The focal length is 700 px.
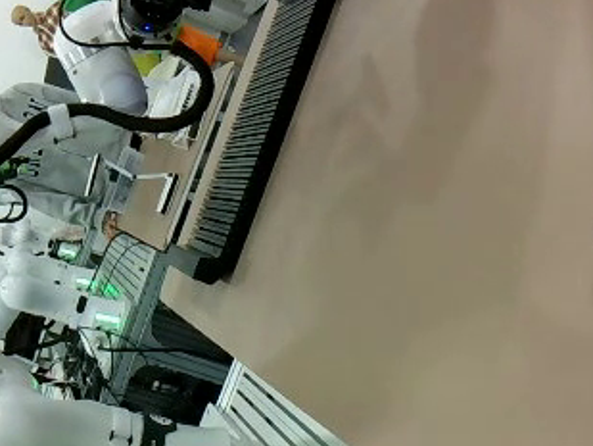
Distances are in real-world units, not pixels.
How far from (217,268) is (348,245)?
280 mm

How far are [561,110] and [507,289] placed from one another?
0.406ft

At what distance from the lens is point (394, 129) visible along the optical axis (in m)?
0.637

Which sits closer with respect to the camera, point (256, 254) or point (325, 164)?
point (325, 164)

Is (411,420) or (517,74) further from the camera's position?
(517,74)

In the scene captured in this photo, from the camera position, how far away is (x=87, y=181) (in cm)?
301.6

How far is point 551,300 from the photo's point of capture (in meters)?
0.384

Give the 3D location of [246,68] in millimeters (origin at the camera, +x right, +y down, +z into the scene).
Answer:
(-81, -266, 1169)

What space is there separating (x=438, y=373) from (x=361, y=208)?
0.221 meters

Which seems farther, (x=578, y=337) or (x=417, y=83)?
(x=417, y=83)

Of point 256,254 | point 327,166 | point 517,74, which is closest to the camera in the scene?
point 517,74

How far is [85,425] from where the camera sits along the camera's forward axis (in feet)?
3.017

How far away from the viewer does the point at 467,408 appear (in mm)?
411

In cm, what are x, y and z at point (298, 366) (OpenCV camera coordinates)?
(0.3, 13.2, 63.1)

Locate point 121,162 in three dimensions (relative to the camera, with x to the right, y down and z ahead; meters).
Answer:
(-0.780, -0.283, 3.050)

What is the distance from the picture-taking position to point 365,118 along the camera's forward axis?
2.288 ft

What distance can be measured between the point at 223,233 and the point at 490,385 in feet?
1.800

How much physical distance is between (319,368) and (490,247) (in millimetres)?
210

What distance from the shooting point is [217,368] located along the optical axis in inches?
82.08

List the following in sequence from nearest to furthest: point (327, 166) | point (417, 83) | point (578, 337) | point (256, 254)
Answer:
point (578, 337) → point (417, 83) → point (327, 166) → point (256, 254)

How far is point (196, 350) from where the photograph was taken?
6.931ft

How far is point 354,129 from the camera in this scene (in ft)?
2.344

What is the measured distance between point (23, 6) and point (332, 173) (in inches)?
177.79
